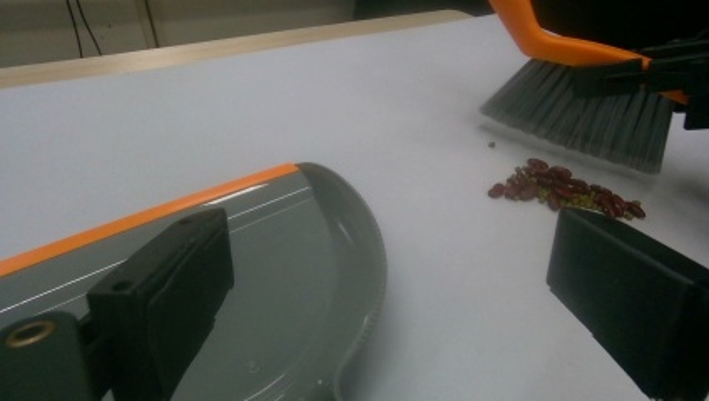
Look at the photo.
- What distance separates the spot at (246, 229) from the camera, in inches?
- Close to 8.2 in.
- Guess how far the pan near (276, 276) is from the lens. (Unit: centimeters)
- Around 19.0 cm.
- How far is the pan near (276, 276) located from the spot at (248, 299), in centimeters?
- Approximately 1.9 cm.
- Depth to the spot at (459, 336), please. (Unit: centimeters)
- The depth is 17.8 cm.
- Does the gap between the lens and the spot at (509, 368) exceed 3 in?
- yes
